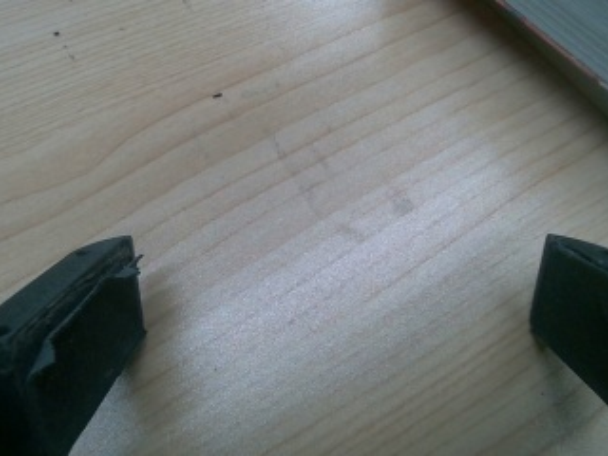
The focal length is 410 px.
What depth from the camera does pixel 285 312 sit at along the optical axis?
0.10 meters

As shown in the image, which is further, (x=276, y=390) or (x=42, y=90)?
(x=42, y=90)

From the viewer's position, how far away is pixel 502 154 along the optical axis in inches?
4.69

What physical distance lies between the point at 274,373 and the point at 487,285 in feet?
0.18

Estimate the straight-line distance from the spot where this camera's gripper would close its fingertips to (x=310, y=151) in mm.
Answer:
30

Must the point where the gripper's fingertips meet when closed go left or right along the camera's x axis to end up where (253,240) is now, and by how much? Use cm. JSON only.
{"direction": "left", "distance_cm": 2.0}

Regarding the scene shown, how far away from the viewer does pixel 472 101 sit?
0.13 meters

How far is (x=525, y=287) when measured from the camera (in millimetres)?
103

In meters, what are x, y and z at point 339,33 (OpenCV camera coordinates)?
(0.012, -0.065, 0.137)

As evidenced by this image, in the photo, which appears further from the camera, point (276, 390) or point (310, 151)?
point (310, 151)

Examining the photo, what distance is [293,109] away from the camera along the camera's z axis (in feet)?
0.41

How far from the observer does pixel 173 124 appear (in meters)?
0.12

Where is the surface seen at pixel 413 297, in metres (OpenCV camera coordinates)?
(0.027, 0.017, 0.102)

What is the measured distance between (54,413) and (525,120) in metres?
0.14

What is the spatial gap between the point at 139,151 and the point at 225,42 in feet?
0.16

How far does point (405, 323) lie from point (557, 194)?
0.06m

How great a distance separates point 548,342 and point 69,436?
0.10 m

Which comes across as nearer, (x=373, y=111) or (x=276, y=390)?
(x=276, y=390)

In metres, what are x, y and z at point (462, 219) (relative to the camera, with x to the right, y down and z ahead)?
(0.042, -0.002, 0.111)

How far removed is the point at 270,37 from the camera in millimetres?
136

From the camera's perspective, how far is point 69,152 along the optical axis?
4.60 inches

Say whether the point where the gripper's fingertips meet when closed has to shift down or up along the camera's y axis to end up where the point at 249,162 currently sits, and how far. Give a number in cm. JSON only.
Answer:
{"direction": "up", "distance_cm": 2.6}

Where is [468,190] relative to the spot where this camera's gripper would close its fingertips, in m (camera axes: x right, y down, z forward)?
(0.038, -0.018, 0.000)

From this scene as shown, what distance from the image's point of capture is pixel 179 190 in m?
0.11

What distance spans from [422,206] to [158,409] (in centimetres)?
8.2
